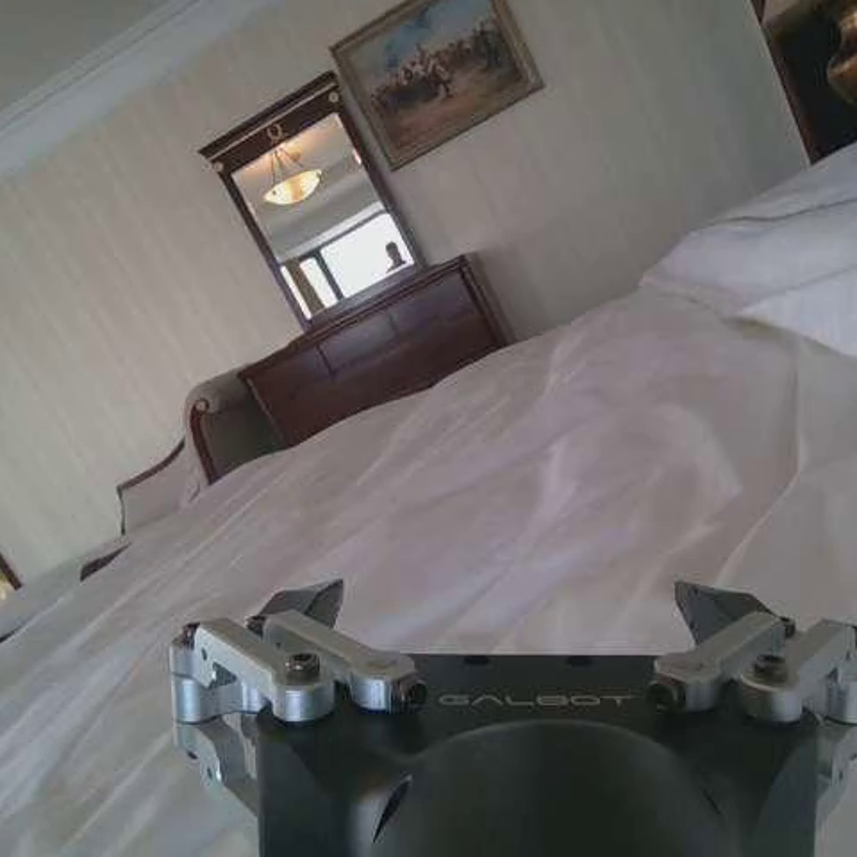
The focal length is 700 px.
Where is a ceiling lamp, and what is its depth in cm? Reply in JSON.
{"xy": [293, 183], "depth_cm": 335.7}
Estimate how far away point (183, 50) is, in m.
3.249
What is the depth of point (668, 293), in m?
1.167
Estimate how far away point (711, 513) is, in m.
0.396
